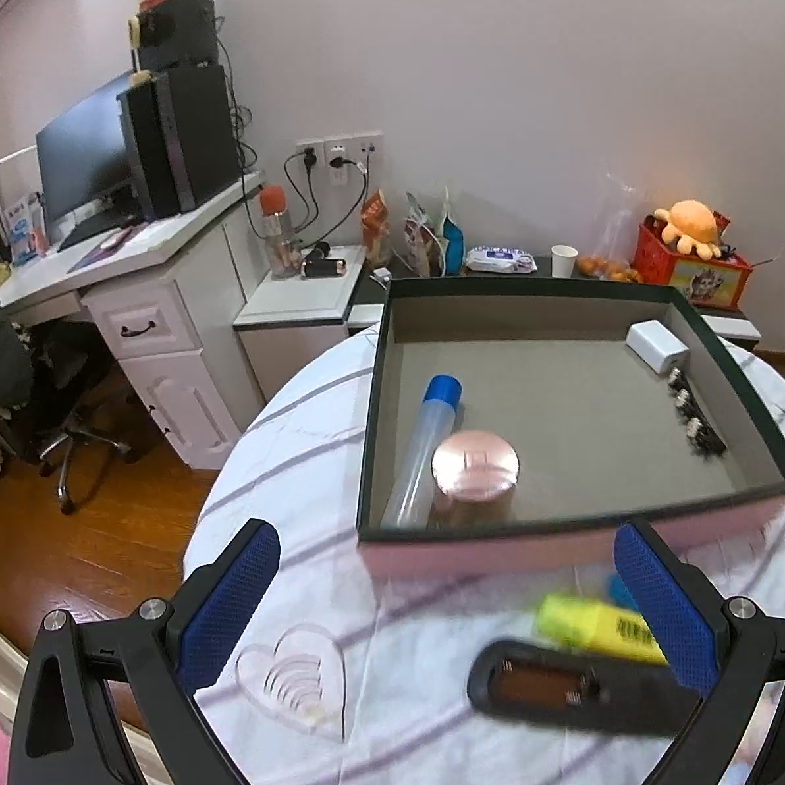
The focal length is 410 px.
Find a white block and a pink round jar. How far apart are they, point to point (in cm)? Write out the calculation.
White block: pixel (656, 346), depth ~ 32.5 cm
Pink round jar: pixel (475, 466), depth ~ 20.7 cm
Difference across the image ~ 19.4 cm
Depth difference = 32.5 - 20.7 = 11.8 cm
Distance = sqrt(difference across the image**2 + depth difference**2) = sqrt(19.4**2 + 11.8**2) = 22.7 cm
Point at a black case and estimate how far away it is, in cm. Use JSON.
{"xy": [559, 690], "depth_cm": 16.0}
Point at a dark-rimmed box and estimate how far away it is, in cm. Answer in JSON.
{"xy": [378, 396], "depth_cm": 25.6}
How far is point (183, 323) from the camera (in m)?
0.716
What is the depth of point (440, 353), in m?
0.349
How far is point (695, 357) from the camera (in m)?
0.313
